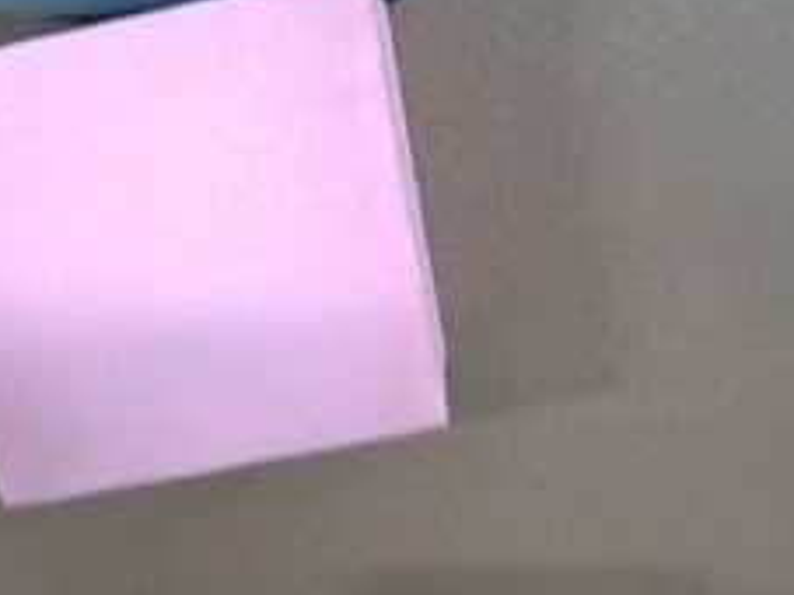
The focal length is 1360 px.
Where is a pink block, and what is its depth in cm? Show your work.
Position in the image: (173, 197)
Edges: (133, 19), (228, 468)
Size in pixels = √((228 − 133)² + (468 − 19)²) = 459 px
Real size ≈ 5.7 cm
Distance = focal length × real size ÷ size in pixels = 1360 × 5.7 ÷ 459 = 16.9 cm
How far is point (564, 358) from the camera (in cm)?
23.5
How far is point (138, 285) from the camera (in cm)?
17.1
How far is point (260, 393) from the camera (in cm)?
17.4
